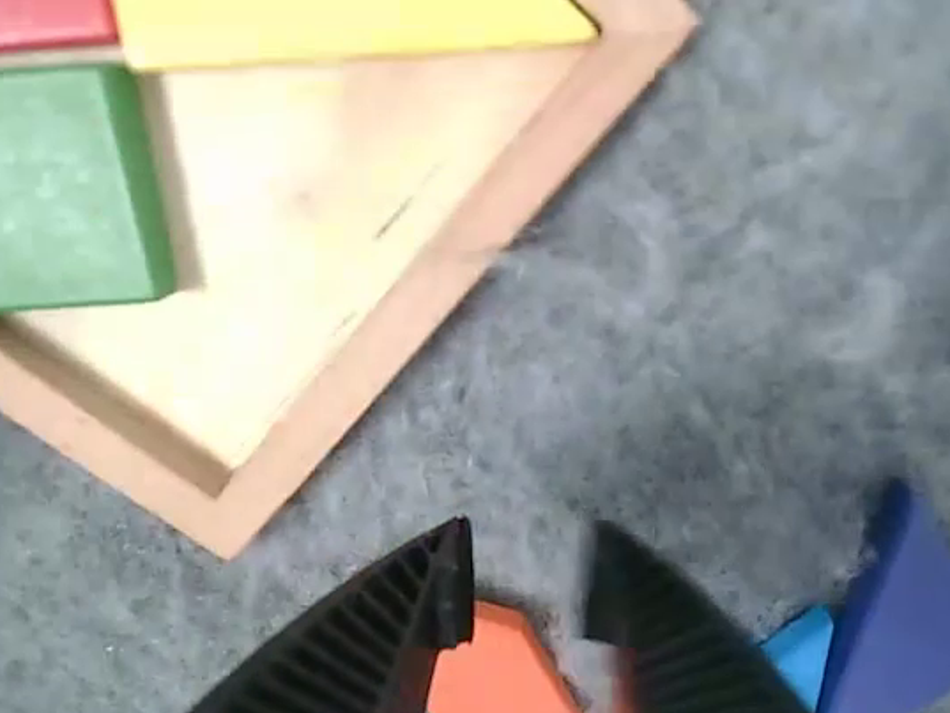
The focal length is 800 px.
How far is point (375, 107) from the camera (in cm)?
12.7
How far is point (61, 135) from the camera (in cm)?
12.0
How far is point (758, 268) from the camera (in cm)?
13.8
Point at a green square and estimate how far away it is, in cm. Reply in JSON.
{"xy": [55, 209], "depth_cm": 12.3}
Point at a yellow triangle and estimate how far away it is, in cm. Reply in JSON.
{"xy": [168, 32], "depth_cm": 11.6}
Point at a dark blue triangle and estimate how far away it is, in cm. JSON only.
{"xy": [915, 632], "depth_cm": 15.6}
